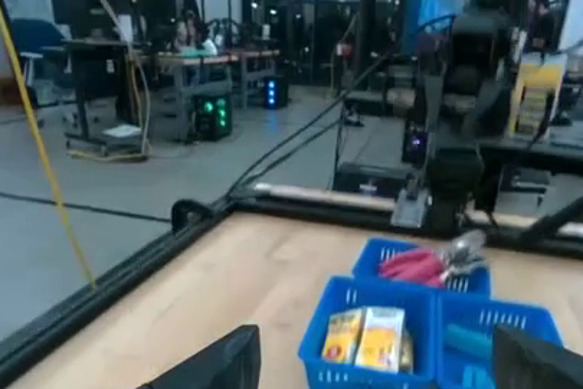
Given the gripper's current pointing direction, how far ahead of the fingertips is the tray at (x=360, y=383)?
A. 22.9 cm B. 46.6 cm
A. 22.9 cm
